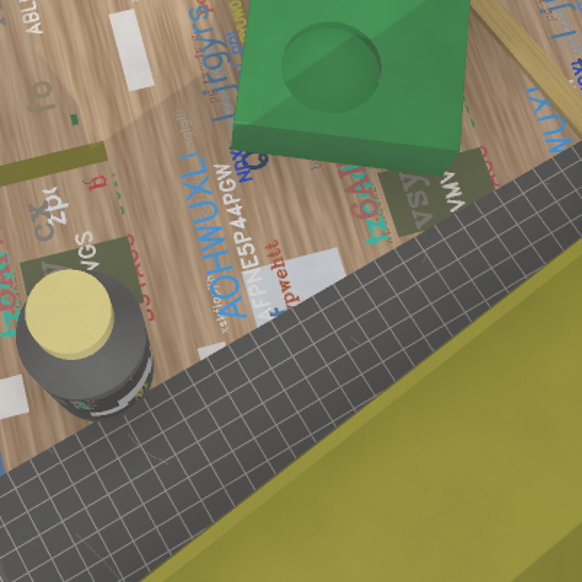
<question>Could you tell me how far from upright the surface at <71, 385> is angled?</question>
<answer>25°</answer>
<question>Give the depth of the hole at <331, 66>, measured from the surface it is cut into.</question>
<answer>7 millimetres</answer>
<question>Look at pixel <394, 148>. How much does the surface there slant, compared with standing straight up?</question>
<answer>2°</answer>
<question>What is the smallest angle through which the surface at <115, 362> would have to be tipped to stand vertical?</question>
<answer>25°</answer>
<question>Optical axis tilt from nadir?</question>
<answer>14°</answer>
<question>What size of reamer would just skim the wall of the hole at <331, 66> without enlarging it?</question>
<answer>48 millimetres</answer>
